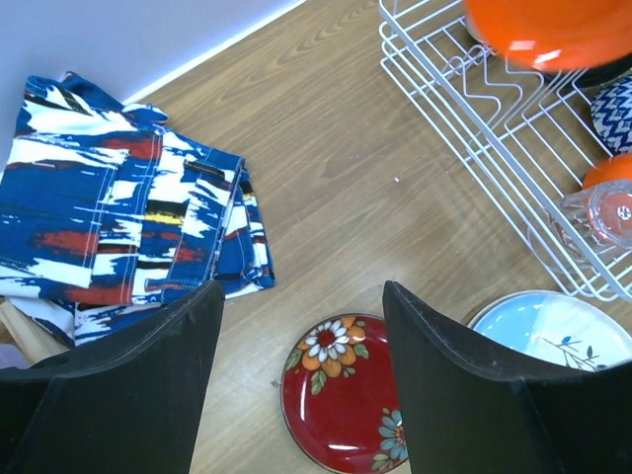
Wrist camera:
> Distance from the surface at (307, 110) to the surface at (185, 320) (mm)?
approximately 445 millimetres
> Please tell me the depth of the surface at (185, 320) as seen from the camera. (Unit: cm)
approximately 10.8 centimetres
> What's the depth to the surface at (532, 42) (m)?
approximately 0.309 metres
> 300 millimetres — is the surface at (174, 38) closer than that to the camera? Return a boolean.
false
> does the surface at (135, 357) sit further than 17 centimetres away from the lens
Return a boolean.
false
